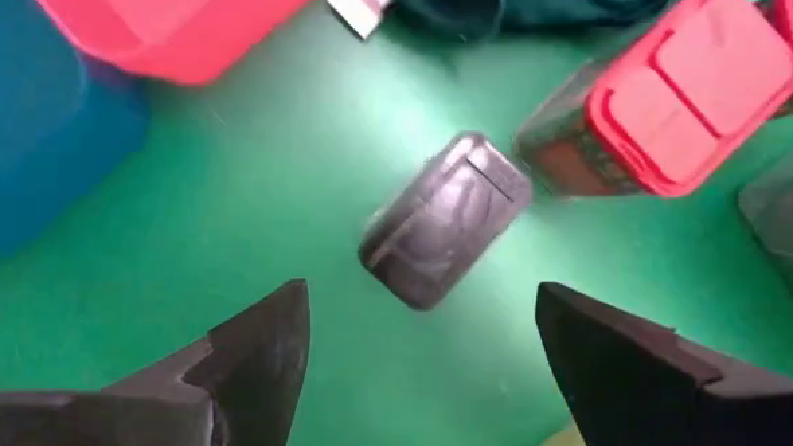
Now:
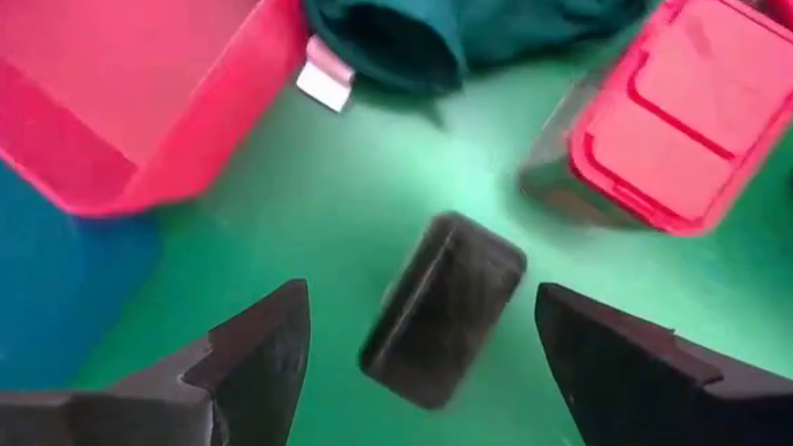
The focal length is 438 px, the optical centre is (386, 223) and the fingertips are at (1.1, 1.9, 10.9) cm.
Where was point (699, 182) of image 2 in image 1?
[690, 151]
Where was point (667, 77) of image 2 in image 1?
[684, 55]
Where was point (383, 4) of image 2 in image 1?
out of view
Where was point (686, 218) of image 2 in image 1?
[672, 179]
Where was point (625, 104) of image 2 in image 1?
[644, 70]
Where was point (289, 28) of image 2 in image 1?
out of view
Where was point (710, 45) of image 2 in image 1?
[724, 35]
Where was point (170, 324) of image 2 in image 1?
[140, 215]
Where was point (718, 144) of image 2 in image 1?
[711, 123]
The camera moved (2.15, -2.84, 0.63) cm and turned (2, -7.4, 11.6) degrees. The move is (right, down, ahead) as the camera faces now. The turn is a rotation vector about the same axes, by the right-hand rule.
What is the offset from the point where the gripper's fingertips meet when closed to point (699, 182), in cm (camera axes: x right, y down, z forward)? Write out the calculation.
Match in image 1: (690, 151)
Lens distortion: small
Corrected for the turn = (690, 151) rotated by (-2, 7.4, -11.6) degrees = (757, 89)
Disparity in y = 89 − 182 = -93 px
Pixels from centre = 89 − 223 = -134 px
Depth = (focal length × move down − pixels from centre × move ahead) / disparity = (438 × (-2.84) − (-134) × 0.63) / (-93) = (-1243.92 − (-84.42)) / (-93) = -1159.5 / (-93) = 12.5 cm
Right of the camera ≈ 9.1 cm
Down from the camera ≈ -1.2 cm
Offset = (right, down, depth) − fingertips = (9.1, -1.2, 12.5) − (1.1, 1.9, 10.9) = (8.0, -3.1, 1.6) cm
Is that point where the fingertips would close? no
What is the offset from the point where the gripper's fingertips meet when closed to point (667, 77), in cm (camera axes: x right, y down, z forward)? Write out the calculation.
Match in image 1: (684, 55)
Lens distortion: small
Corrected for the turn = (684, 55) rotated by (-2, 7.4, -11.6) degrees = (725, -10)
Disparity in y = -10 − 77 = -87 px
Pixels from centre = -10 − 223 = -233 px
Depth = (focal length × move down − pixels from centre × move ahead) / disparity = (438 × (-2.84) − (-233) × 0.63) / (-87) = (-1243.92 − (-146.79)) / (-87) = -1097.13 / (-87) = 12.6 cm
Right of the camera = (x − centre x) × depth / focal length = (667 − 386) × 12.6 / 438 = 8.1 cm
Down from the camera = (y − centre y) × depth / focal length = (77 − 223) × 12.6 / 438 = -4.2 cm
Offset = (right, down, depth) − fingertips = (8.1, -4.2, 12.6) − (1.1, 1.9, 10.9) = (7.0, -6.1, 1.7) cm
Is that point where the fingertips would close? no
